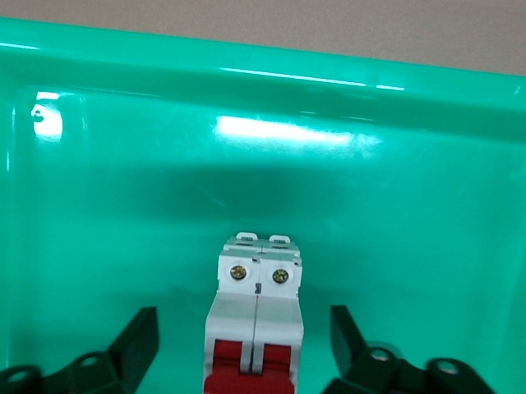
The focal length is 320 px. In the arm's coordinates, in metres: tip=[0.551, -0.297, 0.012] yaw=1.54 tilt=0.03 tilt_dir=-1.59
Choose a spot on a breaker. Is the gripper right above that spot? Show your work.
Breaker: at (255, 323)
Spot straight below the gripper: (243, 313)
Error right in the picture ≈ 0.008 m
Error up in the picture ≈ 0.018 m, after correcting for the viewing angle (in raw pixels, the point is below the landing spot)
Picture right, in the arm's axes = (cos(yaw), sin(yaw)) = (cos(1.54), sin(1.54)) = (0.031, 1.000)
Picture up, in the arm's axes = (-sin(yaw), cos(yaw)) = (-1.000, 0.031)
Move = error right * picture right + error up * picture up = 0.008 * (0.031, 1.000) + 0.018 * (-1.000, 0.031) = (-0.018, 0.009) m
Target = tip + move = (0.551, -0.297) + (-0.018, 0.009) = (0.533, -0.288) m
Length of the move = sqrt((-0.018)^2 + 0.009^2) = 0.02012 m
Lined up (within 0.02 m)? 0.02012 >= 0.02, so no
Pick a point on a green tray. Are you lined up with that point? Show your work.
Green tray: at (150, 147)
Spot straight below the gripper: (243, 313)
Error right in the picture ≈ -0.050 m
Error up in the picture ≈ 0.087 m
Picture right, in the arm's axes = (cos(yaw), sin(yaw)) = (cos(1.54), sin(1.54)) = (0.031, 1.000)
Picture up, in the arm's axes = (-sin(yaw), cos(yaw)) = (-1.000, 0.031)
Move = error right * picture right + error up * picture up = -0.050 * (0.031, 1.000) + 0.087 * (-1.000, 0.031) = (-0.089, -0.047) m
Target = tip + move = (0.551, -0.297) + (-0.089, -0.047) = (0.462, -0.344) m
Length of the move = sqrt((-0.089)^2 + (-0.047)^2) = 0.101 m
Lined up (within 0.02 m)? 0.101 >= 0.02, so no
